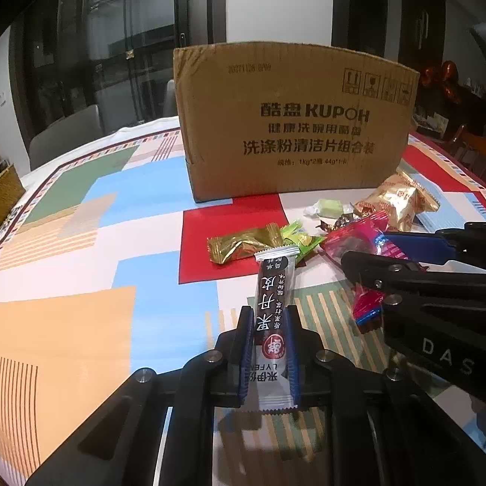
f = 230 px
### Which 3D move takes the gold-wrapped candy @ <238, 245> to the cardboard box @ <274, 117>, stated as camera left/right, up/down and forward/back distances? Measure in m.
0.027 m to the right, 0.107 m up, 0.005 m back.

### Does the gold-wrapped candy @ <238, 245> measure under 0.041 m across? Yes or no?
Yes.

